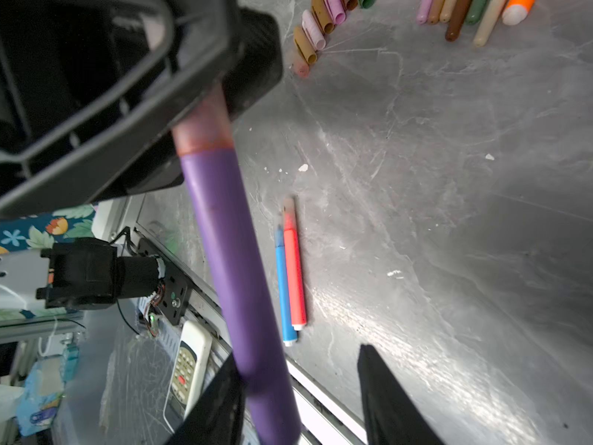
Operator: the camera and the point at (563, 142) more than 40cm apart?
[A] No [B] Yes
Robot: [A] No
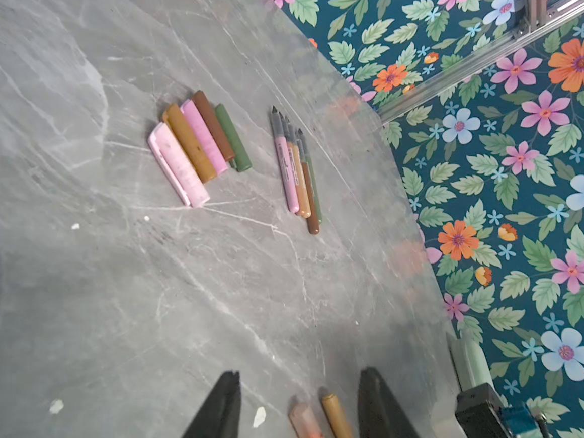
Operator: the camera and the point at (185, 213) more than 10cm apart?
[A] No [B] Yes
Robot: [B] Yes
